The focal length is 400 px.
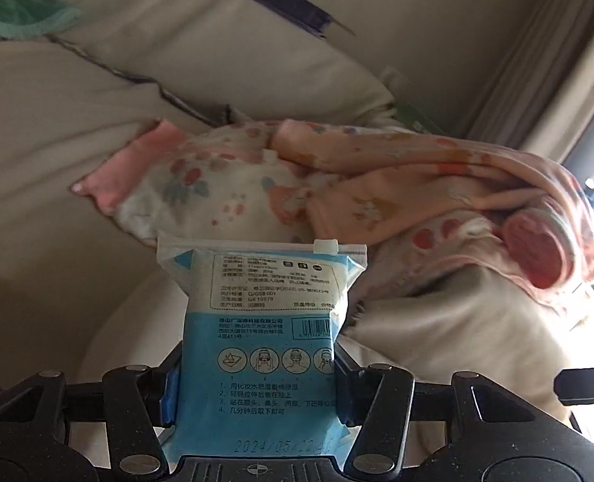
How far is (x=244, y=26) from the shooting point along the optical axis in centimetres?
73.7

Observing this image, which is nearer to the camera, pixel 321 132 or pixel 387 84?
pixel 321 132

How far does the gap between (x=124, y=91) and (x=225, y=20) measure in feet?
0.890

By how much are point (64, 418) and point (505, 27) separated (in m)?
1.282

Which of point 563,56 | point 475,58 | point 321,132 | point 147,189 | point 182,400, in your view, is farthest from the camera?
point 475,58

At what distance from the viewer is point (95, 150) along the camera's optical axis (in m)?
0.447

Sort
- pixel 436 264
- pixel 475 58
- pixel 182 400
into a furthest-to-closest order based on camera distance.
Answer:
pixel 475 58
pixel 436 264
pixel 182 400

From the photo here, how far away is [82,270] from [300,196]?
258 millimetres

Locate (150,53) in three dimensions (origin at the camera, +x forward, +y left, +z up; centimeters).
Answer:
(72.8, 30.0, 40.1)

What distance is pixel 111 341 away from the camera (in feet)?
0.841

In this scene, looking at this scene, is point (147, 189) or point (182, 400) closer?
point (182, 400)

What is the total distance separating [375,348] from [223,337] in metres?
0.280

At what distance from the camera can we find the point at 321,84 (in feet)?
2.644

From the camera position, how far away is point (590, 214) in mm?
437

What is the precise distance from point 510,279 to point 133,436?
1.236 ft

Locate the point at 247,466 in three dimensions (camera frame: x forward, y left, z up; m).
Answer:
(0.060, 0.008, -0.039)

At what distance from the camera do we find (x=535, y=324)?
0.351 meters

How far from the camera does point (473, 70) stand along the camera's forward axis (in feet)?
3.294

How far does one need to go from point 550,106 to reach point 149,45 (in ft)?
2.731

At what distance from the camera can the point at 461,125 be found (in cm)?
93.6

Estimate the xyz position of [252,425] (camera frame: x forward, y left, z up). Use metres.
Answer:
(0.103, 0.012, -0.052)

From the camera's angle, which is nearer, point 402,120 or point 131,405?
point 131,405

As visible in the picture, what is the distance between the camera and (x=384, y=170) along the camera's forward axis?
17.67 inches
